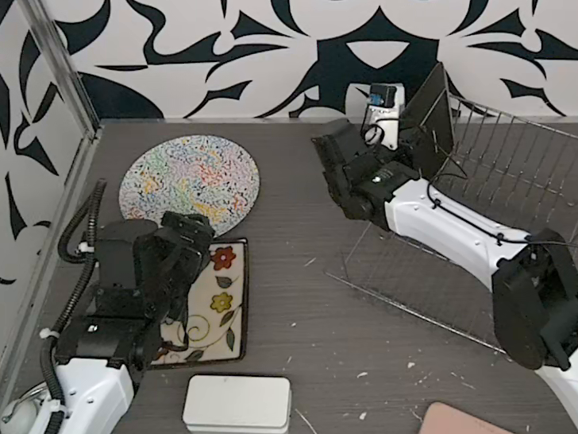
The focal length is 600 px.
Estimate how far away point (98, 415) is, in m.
0.51
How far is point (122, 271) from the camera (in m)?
0.61
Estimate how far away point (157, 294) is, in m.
0.67
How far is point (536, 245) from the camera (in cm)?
63.5
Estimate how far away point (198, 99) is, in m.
1.25
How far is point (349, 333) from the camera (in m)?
0.95
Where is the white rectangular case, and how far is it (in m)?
(217, 406), 0.817 m
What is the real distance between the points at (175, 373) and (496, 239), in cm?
52.2
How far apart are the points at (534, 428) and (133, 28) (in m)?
0.96
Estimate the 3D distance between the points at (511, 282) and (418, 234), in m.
0.15
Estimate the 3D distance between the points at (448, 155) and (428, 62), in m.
0.20
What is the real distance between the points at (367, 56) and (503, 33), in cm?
26.2
